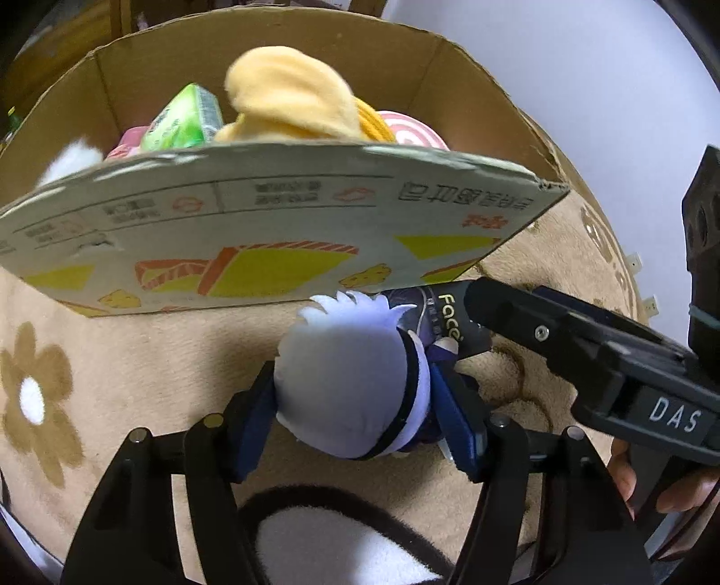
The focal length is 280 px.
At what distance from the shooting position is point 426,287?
0.497 ft

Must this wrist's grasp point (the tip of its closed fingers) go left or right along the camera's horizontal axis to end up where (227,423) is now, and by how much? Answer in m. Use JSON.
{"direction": "left", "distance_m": 0.040}

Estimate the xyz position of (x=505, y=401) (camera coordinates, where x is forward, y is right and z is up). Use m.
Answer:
(0.160, 0.101, -0.073)

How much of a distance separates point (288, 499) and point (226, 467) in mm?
82

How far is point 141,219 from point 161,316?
96mm

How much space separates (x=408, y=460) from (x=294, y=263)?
0.403ft

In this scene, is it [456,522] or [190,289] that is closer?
[190,289]

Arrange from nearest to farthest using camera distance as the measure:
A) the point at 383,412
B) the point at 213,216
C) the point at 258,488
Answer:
the point at 213,216, the point at 383,412, the point at 258,488

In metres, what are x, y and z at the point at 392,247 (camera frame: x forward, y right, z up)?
(0.104, 0.014, 0.018)

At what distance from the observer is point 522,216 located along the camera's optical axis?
0.09 metres

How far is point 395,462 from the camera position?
134 mm

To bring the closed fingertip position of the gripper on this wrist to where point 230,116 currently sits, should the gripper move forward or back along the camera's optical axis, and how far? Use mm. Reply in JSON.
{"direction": "forward", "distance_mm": 27}

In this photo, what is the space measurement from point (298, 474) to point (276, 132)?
15.2cm

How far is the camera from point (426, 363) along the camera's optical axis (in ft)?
0.35

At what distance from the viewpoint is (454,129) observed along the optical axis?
14.1 centimetres

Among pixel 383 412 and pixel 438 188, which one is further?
pixel 383 412

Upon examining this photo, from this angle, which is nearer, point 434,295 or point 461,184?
point 461,184

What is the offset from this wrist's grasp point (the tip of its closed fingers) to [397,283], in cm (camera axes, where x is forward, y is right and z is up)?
(1.7, 2.2, 4.0)

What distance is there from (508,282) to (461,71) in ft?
0.50

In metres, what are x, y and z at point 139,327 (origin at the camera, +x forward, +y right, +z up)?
(0.122, -0.123, -0.019)

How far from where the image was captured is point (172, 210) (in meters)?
0.06

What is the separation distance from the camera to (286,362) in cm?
10.1

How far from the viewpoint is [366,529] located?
0.12m

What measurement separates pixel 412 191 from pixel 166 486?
0.373 feet

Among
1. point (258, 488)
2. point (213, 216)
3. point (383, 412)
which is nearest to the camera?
point (213, 216)

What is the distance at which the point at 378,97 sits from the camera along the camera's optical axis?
6.58 inches

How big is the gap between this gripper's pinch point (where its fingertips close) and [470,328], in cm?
6.7
